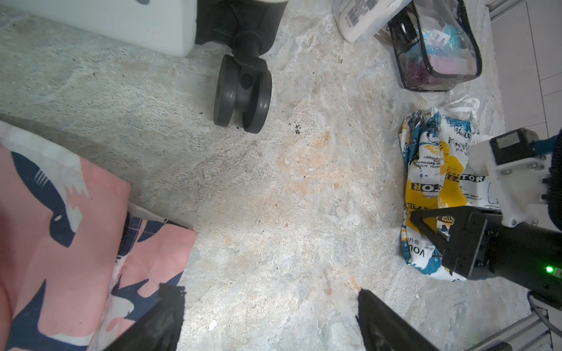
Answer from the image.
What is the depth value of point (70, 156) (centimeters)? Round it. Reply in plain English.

The camera's distance to point (70, 156) comes out to 14 centimeters.

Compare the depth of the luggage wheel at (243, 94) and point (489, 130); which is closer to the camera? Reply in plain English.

For the luggage wheel at (243, 94) versus point (489, 130), closer to the camera is the luggage wheel at (243, 94).

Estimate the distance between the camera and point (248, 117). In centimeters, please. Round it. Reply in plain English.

From the lens, point (248, 117) is about 19 centimeters away.

